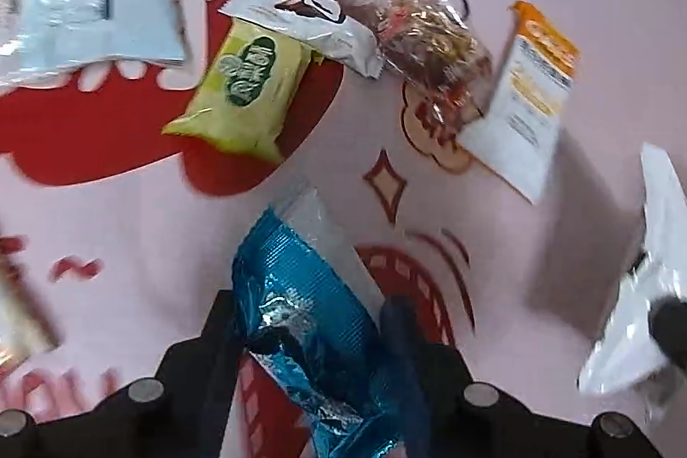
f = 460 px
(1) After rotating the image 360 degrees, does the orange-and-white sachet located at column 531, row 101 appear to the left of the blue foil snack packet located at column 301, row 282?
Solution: no
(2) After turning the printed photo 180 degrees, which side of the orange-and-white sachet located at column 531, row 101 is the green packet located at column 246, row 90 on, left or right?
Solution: right
